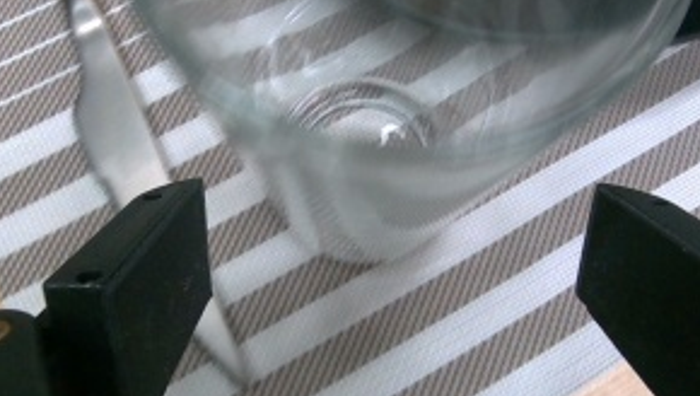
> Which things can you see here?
A clear glass, a knife, a placemat and black gripper fingers
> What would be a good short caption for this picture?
A robot gripper reaches toward a clear glass at a table setting.
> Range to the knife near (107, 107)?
16.1cm
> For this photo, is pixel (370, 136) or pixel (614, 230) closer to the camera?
Pixel (614, 230)
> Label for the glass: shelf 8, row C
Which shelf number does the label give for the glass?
Shelf 8
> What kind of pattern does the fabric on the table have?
It has diagonal stripes in white and brownish grey.
